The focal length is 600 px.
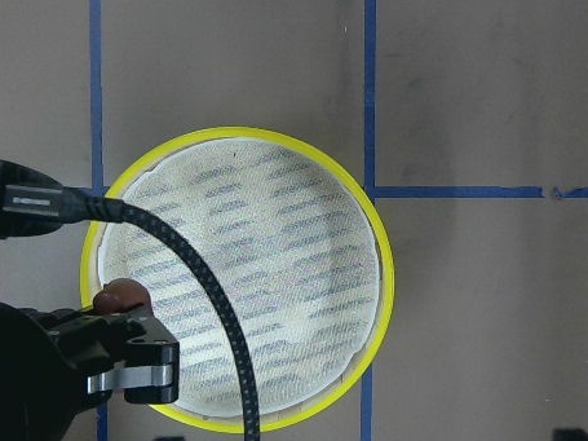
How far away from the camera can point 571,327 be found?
0.53 m

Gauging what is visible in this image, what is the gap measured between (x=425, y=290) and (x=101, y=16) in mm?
378

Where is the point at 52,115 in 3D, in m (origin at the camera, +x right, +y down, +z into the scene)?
(-0.216, -0.094, 0.546)

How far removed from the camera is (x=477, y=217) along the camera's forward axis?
53.0 cm

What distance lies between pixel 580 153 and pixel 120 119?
1.350 feet

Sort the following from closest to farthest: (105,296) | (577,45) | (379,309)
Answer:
(105,296), (379,309), (577,45)

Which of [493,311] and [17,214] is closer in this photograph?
[17,214]

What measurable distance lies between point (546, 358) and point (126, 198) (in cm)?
39.2

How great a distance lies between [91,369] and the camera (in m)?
0.25

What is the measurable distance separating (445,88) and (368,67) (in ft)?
0.23

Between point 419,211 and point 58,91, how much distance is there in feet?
1.11

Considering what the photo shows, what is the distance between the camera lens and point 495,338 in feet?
1.76

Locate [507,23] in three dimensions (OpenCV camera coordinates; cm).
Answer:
(18.7, -17.3, 51.5)

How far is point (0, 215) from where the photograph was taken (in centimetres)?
22.1

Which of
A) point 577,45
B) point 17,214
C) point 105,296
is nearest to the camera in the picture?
point 17,214

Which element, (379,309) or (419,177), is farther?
(419,177)

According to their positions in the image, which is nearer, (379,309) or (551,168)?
(379,309)

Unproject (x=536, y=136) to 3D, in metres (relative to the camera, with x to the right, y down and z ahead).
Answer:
(0.216, -0.075, 0.521)

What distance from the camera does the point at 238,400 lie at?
46.6cm

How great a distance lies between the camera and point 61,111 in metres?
0.55

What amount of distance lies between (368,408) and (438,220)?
184 mm

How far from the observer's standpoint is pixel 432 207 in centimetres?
53.1

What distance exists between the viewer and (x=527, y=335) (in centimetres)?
53.4
